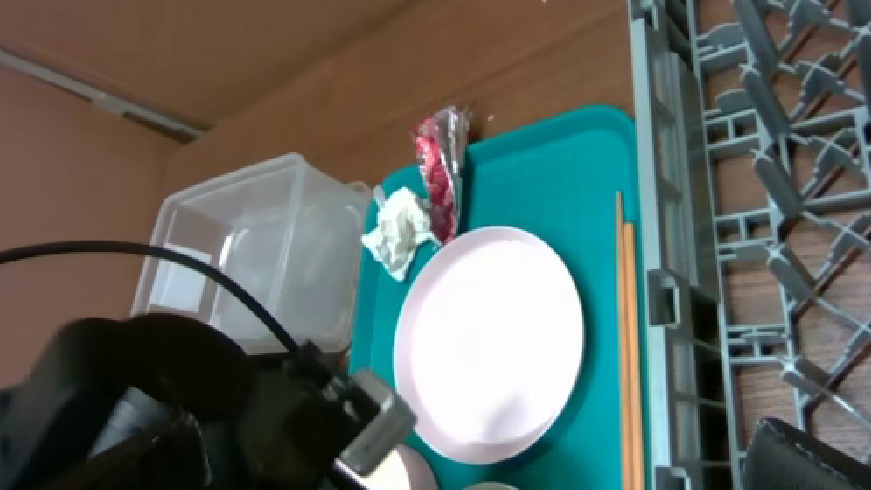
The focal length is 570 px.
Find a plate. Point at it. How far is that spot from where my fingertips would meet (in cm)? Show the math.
Where the fingertips would meet: pixel (471, 448), depth ≈ 9.5 cm
Plate: pixel (490, 314), depth ≈ 47.3 cm
Forward = object depth - fingertip depth = 47.3 - 9.5 = 37.8 cm
Right of the fingertips ≈ 1.5 cm
Down from the fingertips ≈ 2.7 cm
Distance = √(forward² + right² + down²) = √(37.8² + 1.5² + 2.7²) = 37.9 cm
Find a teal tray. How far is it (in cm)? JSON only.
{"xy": [550, 172], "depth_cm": 47.8}
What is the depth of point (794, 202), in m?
0.323
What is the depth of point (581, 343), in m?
0.398
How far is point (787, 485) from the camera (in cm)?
8.3
